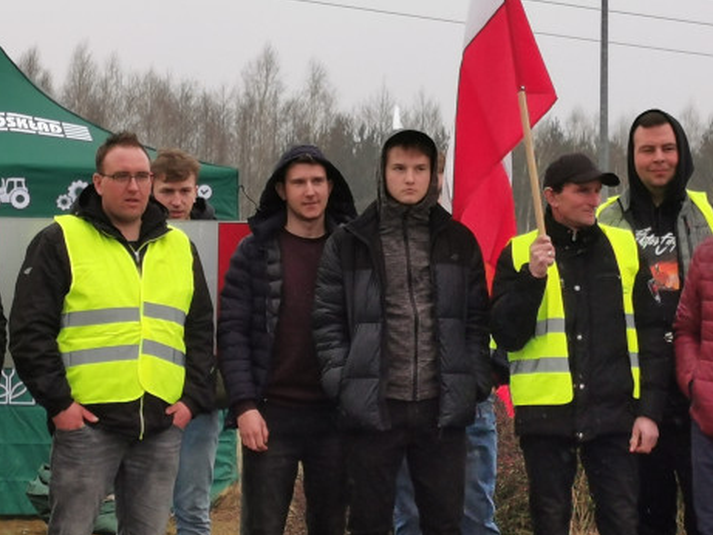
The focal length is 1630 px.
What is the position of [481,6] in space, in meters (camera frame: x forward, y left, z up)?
(7.17, -0.55, 1.14)

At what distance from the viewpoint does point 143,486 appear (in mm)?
6374

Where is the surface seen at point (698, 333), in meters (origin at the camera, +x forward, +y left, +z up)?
(6.47, -1.36, -0.26)

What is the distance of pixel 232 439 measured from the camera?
13116mm

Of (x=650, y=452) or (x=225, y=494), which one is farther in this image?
(x=225, y=494)

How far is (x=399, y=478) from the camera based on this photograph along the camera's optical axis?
7.40 metres

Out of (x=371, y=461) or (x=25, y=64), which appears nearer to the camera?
(x=371, y=461)

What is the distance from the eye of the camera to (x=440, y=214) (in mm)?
6539

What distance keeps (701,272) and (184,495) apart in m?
2.62

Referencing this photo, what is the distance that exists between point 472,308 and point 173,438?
130 centimetres

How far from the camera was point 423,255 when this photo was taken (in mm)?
6461

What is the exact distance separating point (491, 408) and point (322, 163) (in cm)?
145

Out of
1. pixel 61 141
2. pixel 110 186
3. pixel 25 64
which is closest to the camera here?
pixel 110 186

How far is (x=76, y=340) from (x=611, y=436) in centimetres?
213

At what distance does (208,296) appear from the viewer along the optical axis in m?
6.60

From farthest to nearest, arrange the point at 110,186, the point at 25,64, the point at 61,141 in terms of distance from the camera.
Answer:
the point at 25,64, the point at 61,141, the point at 110,186

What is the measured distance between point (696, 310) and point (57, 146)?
7.26m

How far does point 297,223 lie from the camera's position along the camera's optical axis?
6.65 m

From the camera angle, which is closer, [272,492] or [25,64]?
[272,492]

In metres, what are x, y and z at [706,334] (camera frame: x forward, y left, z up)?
(6.34, -1.36, -0.26)

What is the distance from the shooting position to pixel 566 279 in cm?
651

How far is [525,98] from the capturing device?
6.78 meters

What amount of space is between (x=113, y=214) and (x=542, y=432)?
1894 millimetres
